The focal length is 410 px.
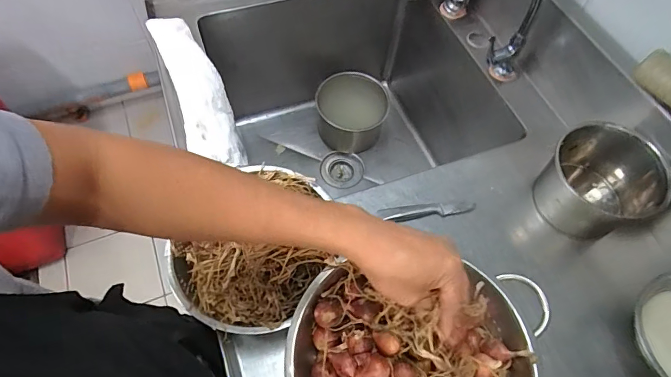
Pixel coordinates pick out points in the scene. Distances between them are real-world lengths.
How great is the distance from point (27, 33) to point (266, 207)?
158.2cm

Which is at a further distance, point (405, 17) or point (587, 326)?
point (405, 17)

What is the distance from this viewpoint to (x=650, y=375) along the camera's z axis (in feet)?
1.838

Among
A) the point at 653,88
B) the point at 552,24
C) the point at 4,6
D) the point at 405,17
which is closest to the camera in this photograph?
the point at 653,88

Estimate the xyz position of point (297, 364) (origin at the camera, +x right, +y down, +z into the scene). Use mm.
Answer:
(-45, 212, 490)

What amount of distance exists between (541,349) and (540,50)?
0.551 m

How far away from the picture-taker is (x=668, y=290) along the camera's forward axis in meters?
0.549

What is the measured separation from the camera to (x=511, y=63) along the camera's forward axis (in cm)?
81.6

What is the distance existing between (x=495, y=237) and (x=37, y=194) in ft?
1.942

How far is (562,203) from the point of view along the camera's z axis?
2.054 feet

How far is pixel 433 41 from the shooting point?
1109mm

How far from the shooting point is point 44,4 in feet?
4.477

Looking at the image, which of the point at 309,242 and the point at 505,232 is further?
the point at 505,232

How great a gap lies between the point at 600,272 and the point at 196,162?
750 millimetres

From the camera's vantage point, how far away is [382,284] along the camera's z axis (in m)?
0.368

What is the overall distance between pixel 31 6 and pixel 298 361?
5.014 feet

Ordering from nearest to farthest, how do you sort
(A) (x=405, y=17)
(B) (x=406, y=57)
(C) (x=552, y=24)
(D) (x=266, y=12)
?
(C) (x=552, y=24) < (D) (x=266, y=12) < (A) (x=405, y=17) < (B) (x=406, y=57)

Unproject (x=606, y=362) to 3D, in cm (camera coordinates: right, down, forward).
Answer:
(37.2, 23.9, 55.9)

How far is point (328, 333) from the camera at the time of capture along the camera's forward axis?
1.572 feet

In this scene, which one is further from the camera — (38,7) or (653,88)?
(38,7)

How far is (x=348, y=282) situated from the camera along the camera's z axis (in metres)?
0.492

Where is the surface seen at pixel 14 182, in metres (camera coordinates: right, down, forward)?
(-0.193, -0.004, 0.245)

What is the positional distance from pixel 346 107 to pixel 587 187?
57.7 cm
